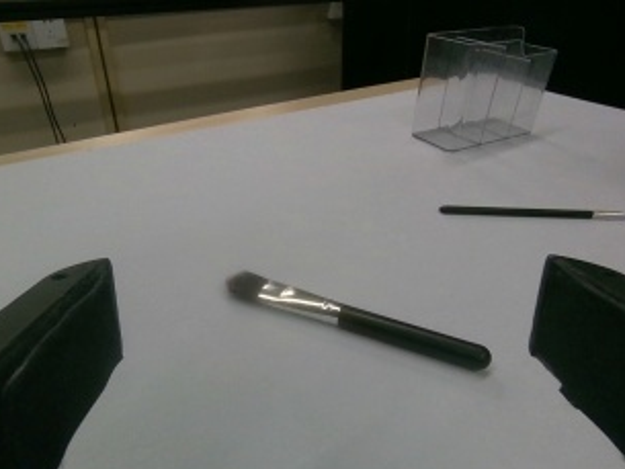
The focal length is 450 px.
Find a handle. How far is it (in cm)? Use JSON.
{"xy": [402, 334], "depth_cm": 22.3}
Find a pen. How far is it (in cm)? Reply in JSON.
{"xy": [451, 209], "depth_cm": 33.7}
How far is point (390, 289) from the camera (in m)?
0.265
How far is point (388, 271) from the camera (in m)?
0.280
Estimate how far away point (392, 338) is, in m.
0.225
